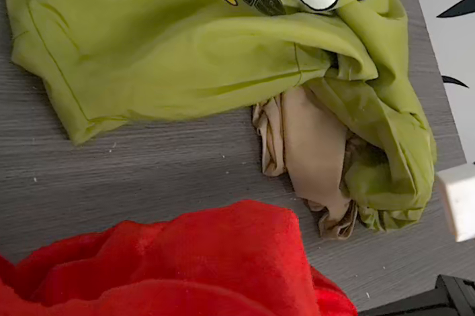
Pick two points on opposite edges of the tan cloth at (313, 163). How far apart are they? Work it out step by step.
Physical size ≈ 8.3 cm
Opposite edges: (263, 173), (345, 157)
Size in the image = √((345 − 263)² + (173 − 157)²) = 84 px
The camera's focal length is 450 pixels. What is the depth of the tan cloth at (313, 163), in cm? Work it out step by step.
Distance = focal length × physical size / size in the image = 450 × 8.3 / 84 = 44.5 cm
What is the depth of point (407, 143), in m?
0.417
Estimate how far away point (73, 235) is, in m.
0.313
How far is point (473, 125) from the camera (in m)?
0.756
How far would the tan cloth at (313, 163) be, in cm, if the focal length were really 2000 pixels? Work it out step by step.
Distance = focal length × physical size / size in the image = 2000 × 8.3 / 84 = 197.6 cm
